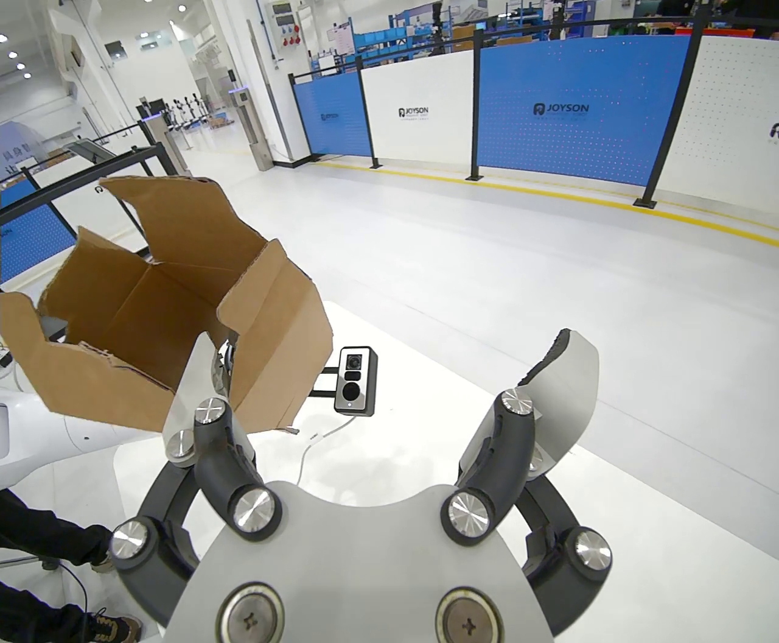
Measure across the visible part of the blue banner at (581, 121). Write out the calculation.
Physical span ≈ 87.6 cm
Edges: (580, 176), (585, 38)
Span in the image = √((585 - 580)² + (176 - 38)²) = 138 px
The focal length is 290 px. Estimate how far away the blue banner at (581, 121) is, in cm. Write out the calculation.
Distance = focal length · physical span / span in the image = 290 · 87.6 / 138 = 184.1 cm
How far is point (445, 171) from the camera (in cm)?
298.1
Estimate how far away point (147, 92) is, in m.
4.071
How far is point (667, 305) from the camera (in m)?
1.287
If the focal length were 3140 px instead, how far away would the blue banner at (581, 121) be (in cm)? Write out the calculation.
Distance = focal length · physical span / span in the image = 3140 · 87.6 / 138 = 1993.2 cm
